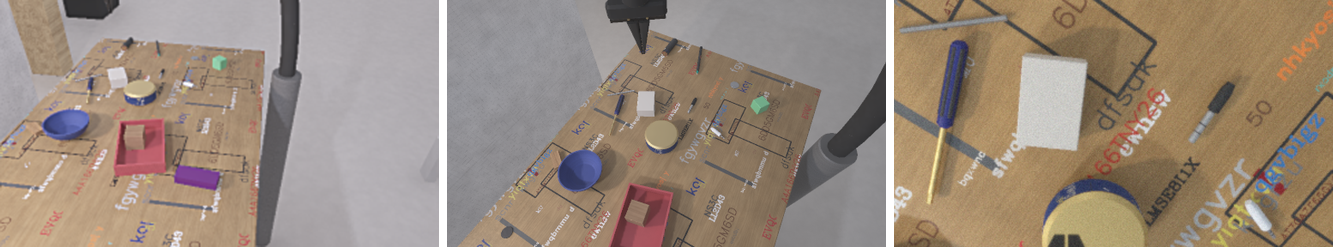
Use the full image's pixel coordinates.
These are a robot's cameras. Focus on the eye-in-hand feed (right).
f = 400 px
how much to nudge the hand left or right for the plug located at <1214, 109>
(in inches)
right 4.6
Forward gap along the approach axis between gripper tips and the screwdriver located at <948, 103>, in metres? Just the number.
0.190
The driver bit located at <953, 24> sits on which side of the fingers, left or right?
left
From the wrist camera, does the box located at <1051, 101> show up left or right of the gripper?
left
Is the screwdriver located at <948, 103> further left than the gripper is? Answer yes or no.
yes
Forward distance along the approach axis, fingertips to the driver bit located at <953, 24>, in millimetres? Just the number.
200
